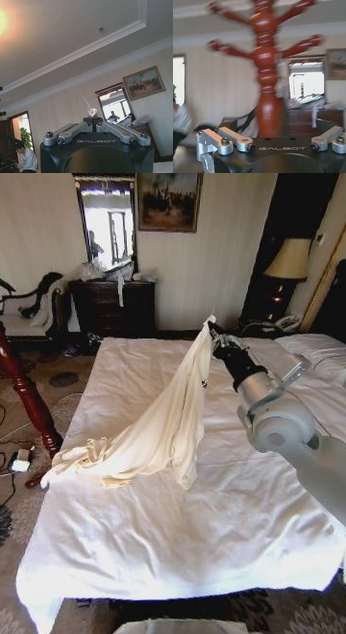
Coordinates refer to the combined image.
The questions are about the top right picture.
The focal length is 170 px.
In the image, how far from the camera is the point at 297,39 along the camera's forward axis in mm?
3418

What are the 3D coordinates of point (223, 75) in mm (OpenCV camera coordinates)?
(-778, -241, 3804)

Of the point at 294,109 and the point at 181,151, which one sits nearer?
the point at 294,109

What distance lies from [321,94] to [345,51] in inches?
37.01

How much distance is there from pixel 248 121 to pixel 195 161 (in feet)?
3.777

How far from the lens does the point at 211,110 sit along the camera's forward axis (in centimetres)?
386.5

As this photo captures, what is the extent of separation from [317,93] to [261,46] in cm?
305.6

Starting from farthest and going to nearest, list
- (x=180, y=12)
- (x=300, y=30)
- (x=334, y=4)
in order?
(x=300, y=30)
(x=180, y=12)
(x=334, y=4)

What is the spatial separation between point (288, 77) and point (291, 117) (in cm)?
85.0

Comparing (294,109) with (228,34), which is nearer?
(294,109)

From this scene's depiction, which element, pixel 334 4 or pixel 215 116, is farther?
pixel 215 116

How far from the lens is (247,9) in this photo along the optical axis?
2.646 m

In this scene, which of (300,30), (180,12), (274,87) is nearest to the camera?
(274,87)

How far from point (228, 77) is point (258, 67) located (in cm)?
338.5

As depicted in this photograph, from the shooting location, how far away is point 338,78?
3224mm

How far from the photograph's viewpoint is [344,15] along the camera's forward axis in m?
2.871

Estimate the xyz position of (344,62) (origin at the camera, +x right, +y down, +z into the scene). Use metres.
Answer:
(1.632, -0.461, 3.201)

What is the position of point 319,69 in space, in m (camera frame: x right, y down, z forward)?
(1.175, -0.324, 3.289)

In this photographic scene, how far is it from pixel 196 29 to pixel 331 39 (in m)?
2.720

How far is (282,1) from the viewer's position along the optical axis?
2.473 m

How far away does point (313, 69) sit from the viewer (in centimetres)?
331.4

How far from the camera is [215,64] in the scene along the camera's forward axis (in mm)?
3855

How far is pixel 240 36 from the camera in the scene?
3.711m
